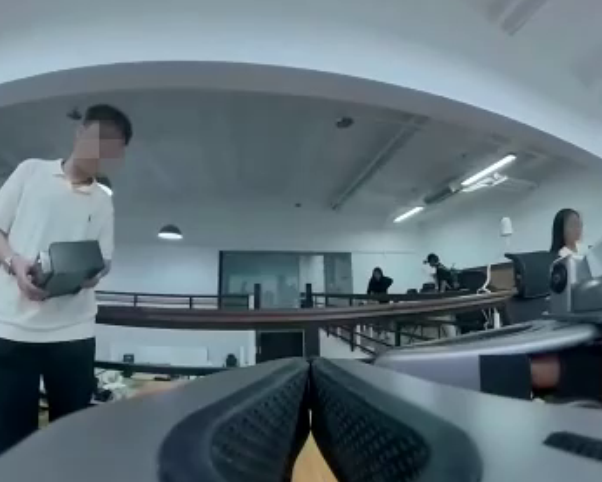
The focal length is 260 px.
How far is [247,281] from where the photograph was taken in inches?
263.81

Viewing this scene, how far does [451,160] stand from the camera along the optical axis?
4.803 m

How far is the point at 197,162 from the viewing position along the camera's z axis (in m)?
5.016

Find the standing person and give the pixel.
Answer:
(65,260)

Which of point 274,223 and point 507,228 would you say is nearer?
point 507,228

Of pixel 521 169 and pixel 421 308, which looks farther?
pixel 521 169

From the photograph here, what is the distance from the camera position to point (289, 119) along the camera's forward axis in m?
3.916

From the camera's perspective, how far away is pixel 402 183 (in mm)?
5876

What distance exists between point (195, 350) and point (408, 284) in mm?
6061

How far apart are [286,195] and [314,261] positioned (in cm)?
191.6

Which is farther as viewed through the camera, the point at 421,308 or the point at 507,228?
the point at 507,228

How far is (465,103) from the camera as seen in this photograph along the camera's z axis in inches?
58.79

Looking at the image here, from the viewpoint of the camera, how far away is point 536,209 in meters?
4.349

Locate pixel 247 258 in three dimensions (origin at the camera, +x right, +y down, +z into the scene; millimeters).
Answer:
(-1382, 456, 6765)

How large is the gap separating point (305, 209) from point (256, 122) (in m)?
3.415

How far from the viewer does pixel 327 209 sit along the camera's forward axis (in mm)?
7197

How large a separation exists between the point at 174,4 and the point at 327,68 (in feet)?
3.729

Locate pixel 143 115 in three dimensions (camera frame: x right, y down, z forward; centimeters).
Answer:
(-245.1, -192.3, 350.5)
